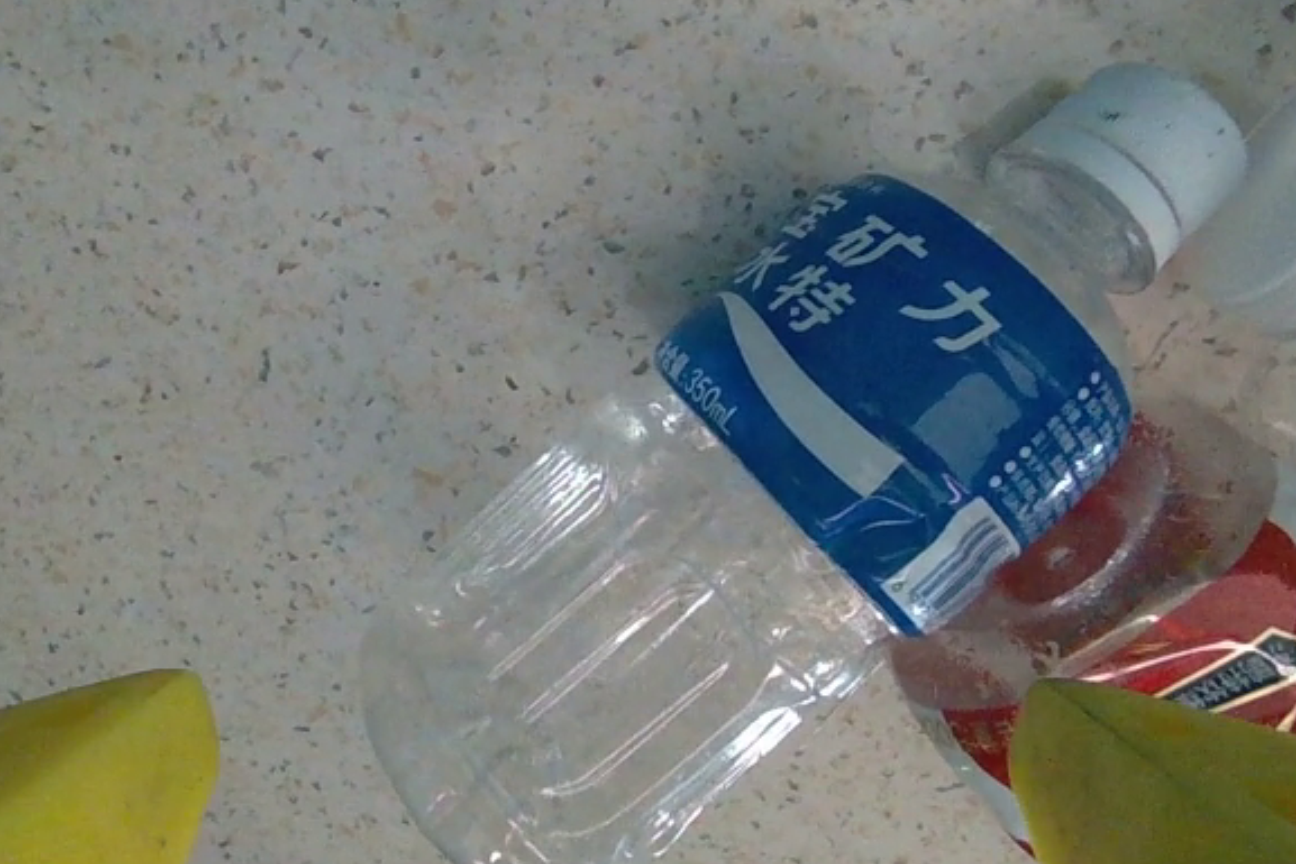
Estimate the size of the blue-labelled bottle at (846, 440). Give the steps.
True span ≈ 23.6 cm
Edges: (436, 841), (1205, 92)
Span in the image = √((1205 - 436)² + (841 - 92)²) = 1073 px
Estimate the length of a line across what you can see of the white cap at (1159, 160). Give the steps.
True span ≈ 2.9 cm
Edges: (1077, 91), (1214, 207)
Span in the image = √((1214 - 1077)² + (207 - 91)²) = 180 px
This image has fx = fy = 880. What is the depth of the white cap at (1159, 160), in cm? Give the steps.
Distance = focal length · true span / span in the image = 880 · 2.9 / 180 = 14.2 cm
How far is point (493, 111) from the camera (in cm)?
17.4
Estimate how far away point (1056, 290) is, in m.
0.12
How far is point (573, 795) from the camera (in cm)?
21.9
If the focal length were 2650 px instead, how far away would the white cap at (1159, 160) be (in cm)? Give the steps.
Distance = focal length · true span / span in the image = 2650 · 2.9 / 180 = 42.7 cm
